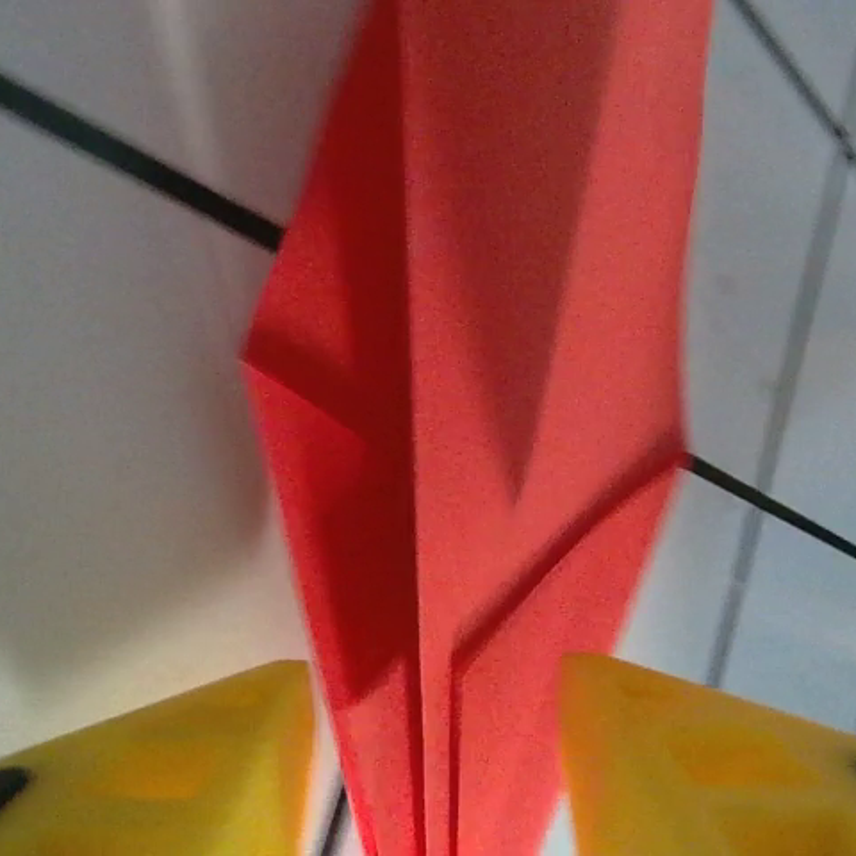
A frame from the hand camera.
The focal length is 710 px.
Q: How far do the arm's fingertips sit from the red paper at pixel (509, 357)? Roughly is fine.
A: It's 0.05 metres.
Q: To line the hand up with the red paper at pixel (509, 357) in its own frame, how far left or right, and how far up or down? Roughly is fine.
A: The gripper should go 0.01 metres to the right and 0.03 metres up.
